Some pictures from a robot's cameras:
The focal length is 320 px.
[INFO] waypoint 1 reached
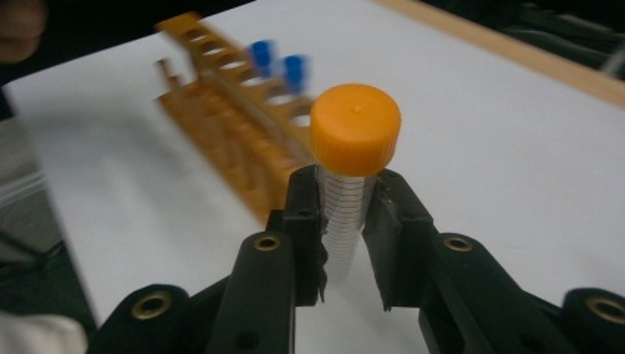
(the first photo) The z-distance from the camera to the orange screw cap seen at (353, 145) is 56 millimetres.
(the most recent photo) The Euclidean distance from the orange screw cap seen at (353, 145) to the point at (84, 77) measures 460 millimetres.
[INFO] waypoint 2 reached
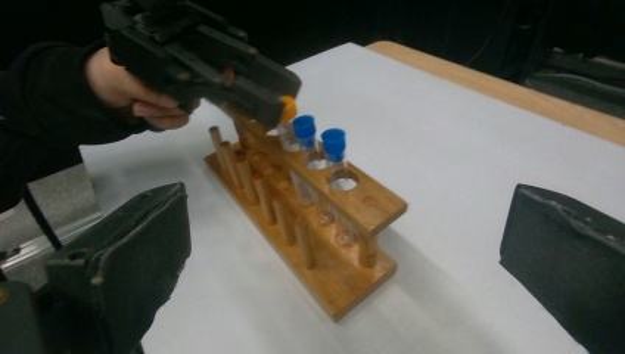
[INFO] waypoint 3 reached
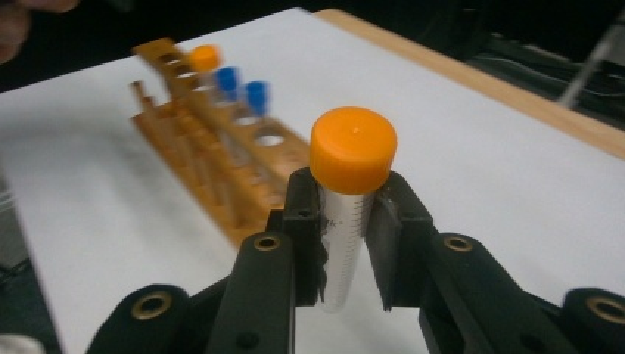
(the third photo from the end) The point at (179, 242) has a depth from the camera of 248 millimetres.
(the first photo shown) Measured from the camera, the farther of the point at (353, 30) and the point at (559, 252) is the point at (353, 30).
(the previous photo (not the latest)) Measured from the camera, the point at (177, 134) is 448 millimetres away.
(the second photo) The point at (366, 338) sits 231 millimetres from the camera.
